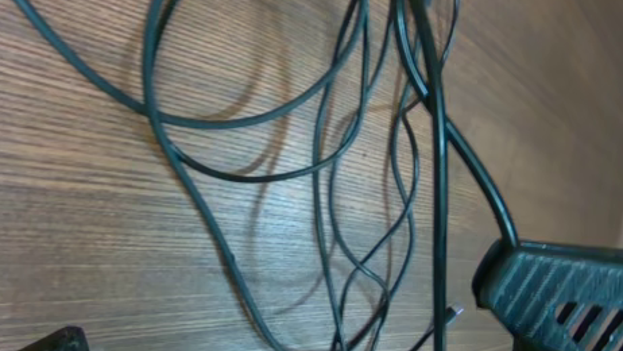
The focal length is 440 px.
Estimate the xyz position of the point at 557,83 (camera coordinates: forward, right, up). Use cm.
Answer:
(47.0, 26.1, 9.7)

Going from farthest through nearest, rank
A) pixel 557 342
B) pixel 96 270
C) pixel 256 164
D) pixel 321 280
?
pixel 321 280
pixel 256 164
pixel 96 270
pixel 557 342

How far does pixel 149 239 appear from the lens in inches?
7.62

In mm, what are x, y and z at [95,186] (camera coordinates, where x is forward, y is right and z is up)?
(176, -88, -5)

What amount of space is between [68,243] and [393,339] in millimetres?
246

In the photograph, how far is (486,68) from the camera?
370mm

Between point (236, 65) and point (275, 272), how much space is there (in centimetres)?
11.3

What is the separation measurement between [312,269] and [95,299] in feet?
0.41

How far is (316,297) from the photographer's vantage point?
0.27 meters

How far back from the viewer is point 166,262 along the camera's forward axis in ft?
0.66

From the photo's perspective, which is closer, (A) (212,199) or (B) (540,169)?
(A) (212,199)

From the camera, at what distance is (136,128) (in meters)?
0.18

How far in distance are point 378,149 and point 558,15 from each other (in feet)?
0.97

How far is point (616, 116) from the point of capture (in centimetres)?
62.7

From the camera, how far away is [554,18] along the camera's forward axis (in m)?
0.45

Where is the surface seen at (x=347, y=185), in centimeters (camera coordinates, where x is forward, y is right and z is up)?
(27.5, 2.2, -0.7)

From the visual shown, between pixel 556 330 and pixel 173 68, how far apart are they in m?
0.17

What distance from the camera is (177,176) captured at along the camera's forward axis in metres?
0.20

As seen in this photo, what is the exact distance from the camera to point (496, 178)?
0.41 m

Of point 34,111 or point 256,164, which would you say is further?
point 256,164

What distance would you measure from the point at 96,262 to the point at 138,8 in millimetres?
106

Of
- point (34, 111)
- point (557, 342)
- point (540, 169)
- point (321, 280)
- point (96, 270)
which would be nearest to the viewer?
point (557, 342)
